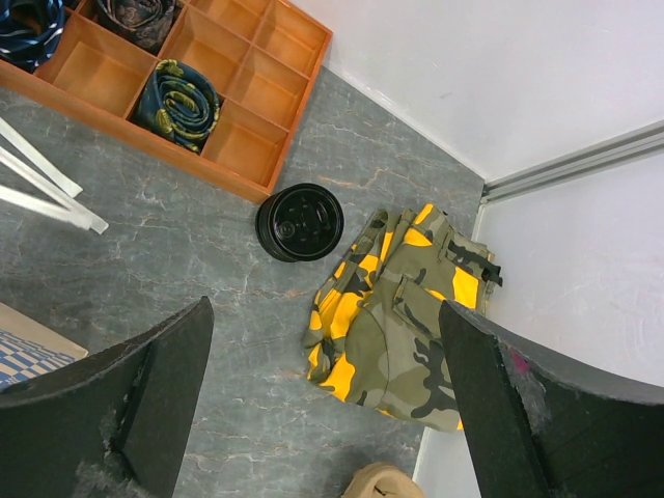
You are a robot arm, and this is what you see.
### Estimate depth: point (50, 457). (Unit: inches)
Maybe 2.5 in.

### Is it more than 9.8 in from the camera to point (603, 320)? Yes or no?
yes

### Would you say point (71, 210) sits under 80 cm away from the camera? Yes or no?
yes

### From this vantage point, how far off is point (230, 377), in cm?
Approximately 47.9 cm.

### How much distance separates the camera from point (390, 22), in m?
The camera is 0.517 m from point (390, 22).

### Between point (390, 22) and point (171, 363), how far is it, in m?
Looks like 0.535 m.

